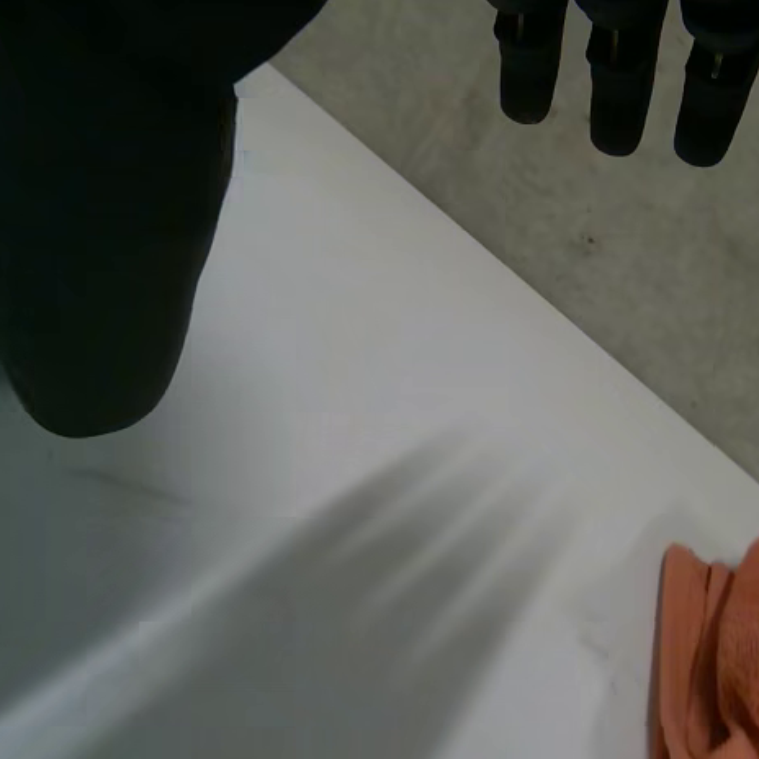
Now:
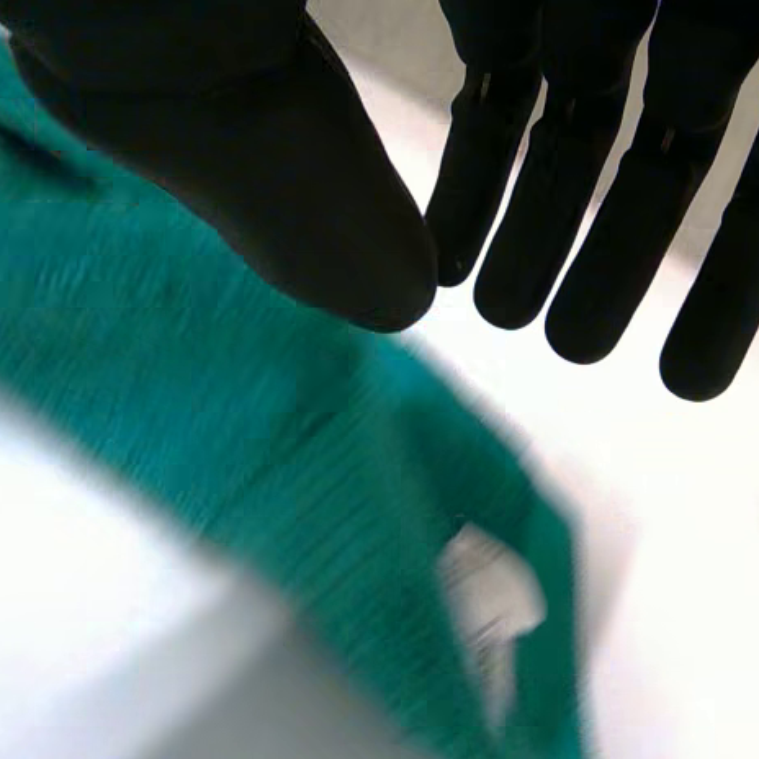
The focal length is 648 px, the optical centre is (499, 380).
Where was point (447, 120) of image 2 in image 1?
[377, 147]
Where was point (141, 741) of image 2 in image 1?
out of view
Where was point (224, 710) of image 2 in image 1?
out of view
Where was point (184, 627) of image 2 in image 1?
out of view
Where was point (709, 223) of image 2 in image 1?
[609, 296]
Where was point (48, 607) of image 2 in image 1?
out of view
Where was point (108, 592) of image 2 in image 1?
out of view
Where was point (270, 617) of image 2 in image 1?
out of view
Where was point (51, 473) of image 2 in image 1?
out of view
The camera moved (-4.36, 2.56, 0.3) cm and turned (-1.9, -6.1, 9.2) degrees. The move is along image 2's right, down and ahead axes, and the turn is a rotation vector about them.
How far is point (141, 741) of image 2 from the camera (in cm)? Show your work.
Match in image 1: out of view, so can't triangulate
Depth ~ 13.4 cm
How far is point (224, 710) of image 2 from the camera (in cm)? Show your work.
Match in image 1: out of view, so can't triangulate
Depth ~ 14.5 cm
